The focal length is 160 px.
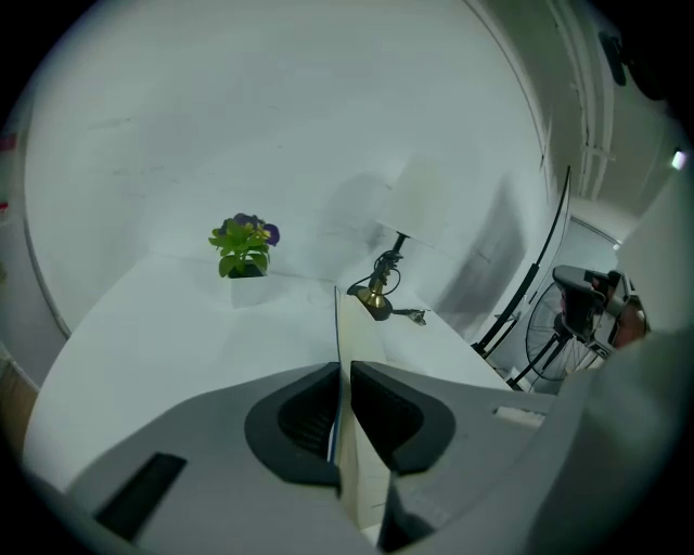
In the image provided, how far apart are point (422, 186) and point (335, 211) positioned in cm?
20.7

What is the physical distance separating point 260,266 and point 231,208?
0.181m

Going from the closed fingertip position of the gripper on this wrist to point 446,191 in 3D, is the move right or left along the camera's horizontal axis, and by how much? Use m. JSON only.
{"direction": "right", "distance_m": 0.198}

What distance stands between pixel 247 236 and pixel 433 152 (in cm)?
54.4

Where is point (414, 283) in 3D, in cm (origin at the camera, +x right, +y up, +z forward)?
(28.2, -2.8, 65.3)

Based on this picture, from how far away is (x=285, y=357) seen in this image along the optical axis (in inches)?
8.86

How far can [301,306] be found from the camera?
34.1cm

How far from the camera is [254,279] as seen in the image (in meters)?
0.250

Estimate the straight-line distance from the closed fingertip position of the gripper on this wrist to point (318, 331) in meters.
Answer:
0.203

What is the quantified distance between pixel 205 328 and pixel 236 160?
1.053ft

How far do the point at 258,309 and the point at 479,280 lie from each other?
125.4 cm

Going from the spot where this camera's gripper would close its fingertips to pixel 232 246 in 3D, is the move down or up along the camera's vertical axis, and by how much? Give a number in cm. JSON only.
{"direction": "up", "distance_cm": 9.8}

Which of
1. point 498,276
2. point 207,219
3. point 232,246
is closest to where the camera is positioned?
point 232,246

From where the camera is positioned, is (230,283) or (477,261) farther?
(477,261)

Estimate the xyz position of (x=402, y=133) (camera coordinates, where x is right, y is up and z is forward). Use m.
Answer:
(0.147, 0.378, 0.337)

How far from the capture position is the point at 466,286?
890 mm

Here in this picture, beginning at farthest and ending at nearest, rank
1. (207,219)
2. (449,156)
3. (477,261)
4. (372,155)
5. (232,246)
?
(477,261)
(449,156)
(372,155)
(207,219)
(232,246)

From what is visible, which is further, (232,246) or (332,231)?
(332,231)

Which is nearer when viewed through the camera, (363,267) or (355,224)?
(355,224)

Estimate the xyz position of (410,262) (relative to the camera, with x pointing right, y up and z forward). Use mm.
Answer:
(234, 52, 580)

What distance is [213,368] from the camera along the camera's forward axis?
0.161m

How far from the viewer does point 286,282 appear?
15.53 inches

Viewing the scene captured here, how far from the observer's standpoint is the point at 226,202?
285mm

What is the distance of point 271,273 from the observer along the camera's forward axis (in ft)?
1.314

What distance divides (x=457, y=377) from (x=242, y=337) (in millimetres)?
446

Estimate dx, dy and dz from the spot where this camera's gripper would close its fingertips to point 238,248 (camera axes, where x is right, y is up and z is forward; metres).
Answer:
(-0.166, 0.094, 0.100)

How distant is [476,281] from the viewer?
0.921m
